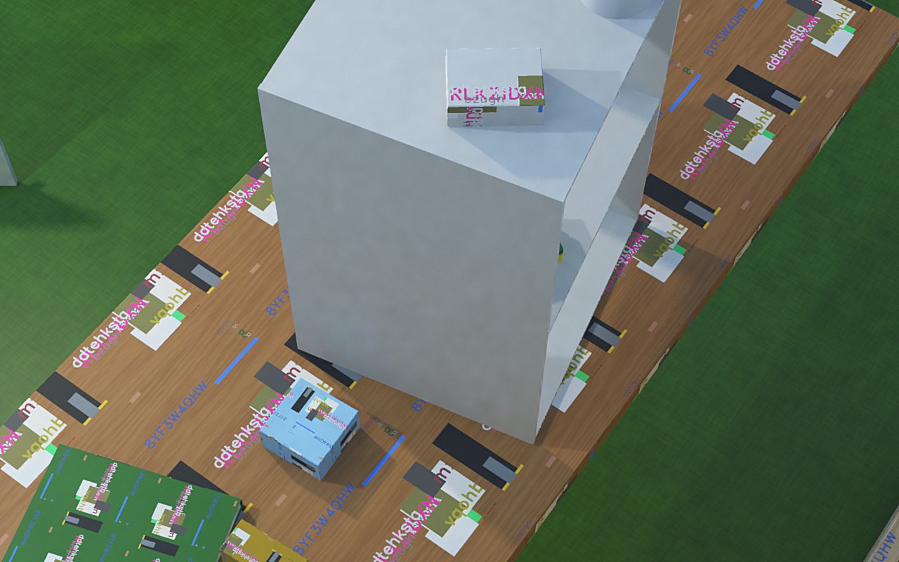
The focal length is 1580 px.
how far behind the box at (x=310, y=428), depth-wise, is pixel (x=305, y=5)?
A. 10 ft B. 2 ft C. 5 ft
C. 5 ft
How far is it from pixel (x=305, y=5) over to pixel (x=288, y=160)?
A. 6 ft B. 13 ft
A. 6 ft
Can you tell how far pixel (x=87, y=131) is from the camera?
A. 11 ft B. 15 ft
A. 11 ft
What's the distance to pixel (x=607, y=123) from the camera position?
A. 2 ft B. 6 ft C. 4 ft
B. 6 ft
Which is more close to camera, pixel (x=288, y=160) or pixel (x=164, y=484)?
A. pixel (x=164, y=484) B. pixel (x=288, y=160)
B. pixel (x=288, y=160)
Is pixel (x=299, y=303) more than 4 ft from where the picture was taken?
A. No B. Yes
B. Yes
